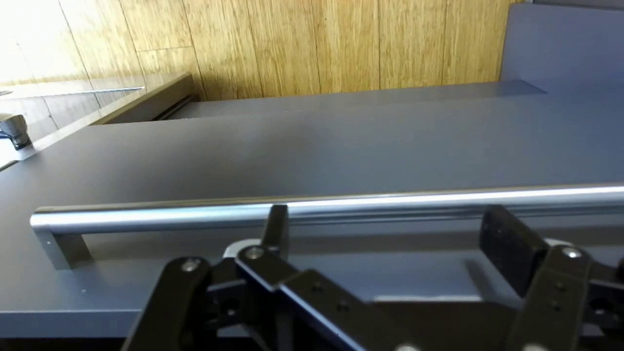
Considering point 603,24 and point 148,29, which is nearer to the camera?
point 603,24

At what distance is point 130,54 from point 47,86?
0.690 feet

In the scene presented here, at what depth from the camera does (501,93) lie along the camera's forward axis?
64.7 centimetres

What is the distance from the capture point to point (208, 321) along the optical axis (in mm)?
111

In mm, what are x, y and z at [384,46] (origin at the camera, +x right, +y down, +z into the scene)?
(154, -284, 778)

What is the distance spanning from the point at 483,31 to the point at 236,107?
53.9cm

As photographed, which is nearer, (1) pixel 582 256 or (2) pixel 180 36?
(1) pixel 582 256

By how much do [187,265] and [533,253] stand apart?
0.376 ft

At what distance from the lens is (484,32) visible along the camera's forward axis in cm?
75.3

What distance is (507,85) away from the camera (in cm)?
69.3

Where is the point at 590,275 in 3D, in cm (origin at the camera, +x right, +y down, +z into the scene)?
(8.1, 2.9, 10.5)

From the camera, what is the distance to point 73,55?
83.8 centimetres

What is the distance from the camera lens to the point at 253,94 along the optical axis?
0.85 m

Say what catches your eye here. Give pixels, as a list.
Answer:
- bar handle (370, 208)

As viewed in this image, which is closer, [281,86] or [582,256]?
[582,256]

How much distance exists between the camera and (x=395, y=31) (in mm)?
763

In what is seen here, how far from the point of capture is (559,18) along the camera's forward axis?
575 millimetres

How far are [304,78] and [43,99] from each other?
1.798 feet
